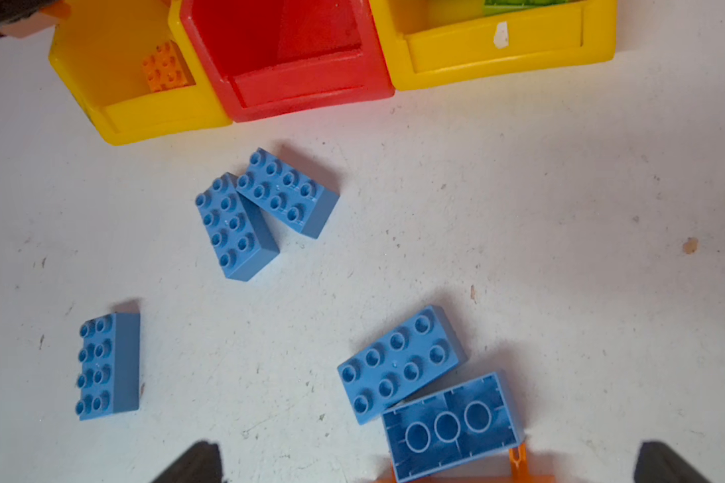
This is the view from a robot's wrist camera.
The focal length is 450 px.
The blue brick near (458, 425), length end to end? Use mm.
Estimated 64 mm.
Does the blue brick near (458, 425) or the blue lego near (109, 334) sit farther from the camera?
Looks like the blue lego.
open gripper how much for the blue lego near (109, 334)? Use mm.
Approximately 40 mm.
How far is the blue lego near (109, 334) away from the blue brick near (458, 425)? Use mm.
I get 252 mm.
